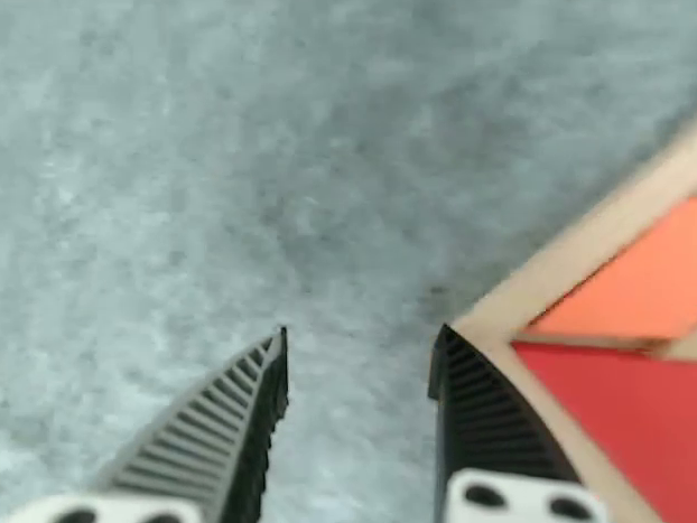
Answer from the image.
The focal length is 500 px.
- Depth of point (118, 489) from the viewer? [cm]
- approx. 7.6 cm
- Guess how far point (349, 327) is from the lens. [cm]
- approx. 13.4 cm
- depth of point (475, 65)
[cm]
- approx. 11.8 cm
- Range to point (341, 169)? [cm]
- approx. 12.6 cm
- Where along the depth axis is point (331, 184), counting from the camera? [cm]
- approx. 12.7 cm
